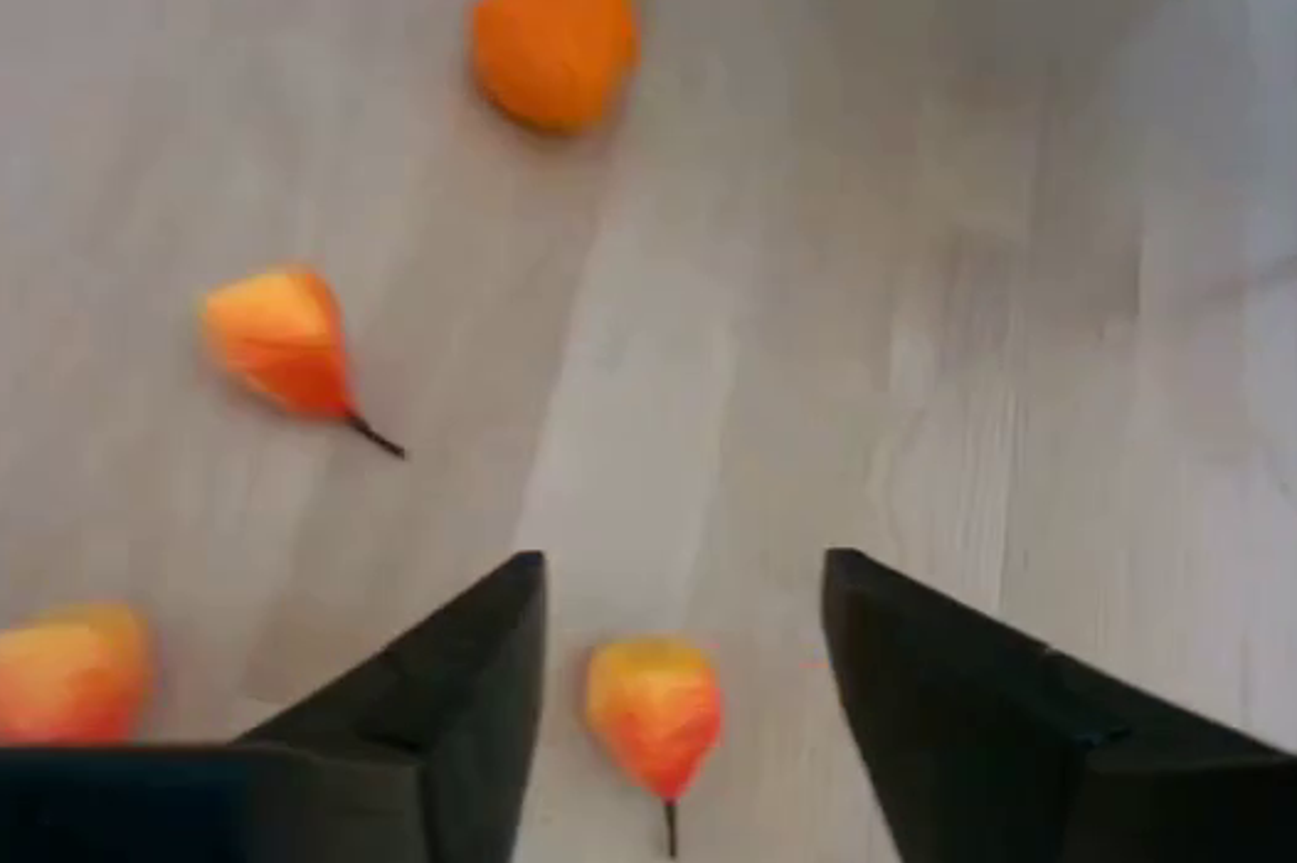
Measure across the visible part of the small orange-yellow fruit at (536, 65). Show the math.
True size ≈ 4.1 cm
Edges: (474, 65), (632, 65)
Size in the image = 632 − 474 = 158 px
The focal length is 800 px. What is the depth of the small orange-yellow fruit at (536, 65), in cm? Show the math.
Distance = focal length × true size / size in the image = 800 × 4.1 / 158 = 20.8 cm
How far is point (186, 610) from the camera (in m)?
0.168
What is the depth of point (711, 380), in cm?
21.8
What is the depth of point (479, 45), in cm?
20.2
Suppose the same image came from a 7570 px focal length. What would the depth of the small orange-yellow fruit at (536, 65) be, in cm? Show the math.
Distance = focal length × true size / size in the image = 7570 × 4.1 / 158 = 196.4 cm
